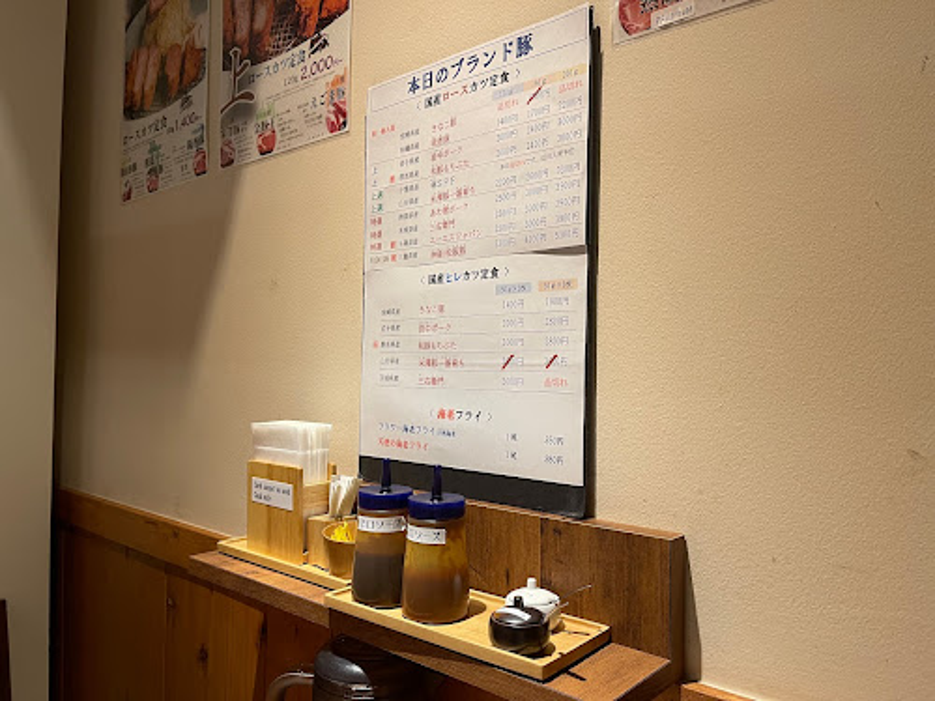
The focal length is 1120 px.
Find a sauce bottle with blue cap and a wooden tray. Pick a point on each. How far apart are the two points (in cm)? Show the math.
Sauce bottle with blue cap: pixel (436, 557), depth: about 136.1 cm
Wooden tray: pixel (479, 640), depth: about 131.3 cm
Difference across the image: about 10.2 cm
Depth difference = 136.1 - 131.3 = 4.8 cm
Total distance = sqrt(difference across the image^2 + depth difference^2) = sqrt(10.2^2 + 4.8^2) = 11.3 cm
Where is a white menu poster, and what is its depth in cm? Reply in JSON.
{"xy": [481, 257], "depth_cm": 151.9}
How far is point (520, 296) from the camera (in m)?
1.47
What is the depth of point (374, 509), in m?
1.42
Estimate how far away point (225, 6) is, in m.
2.02
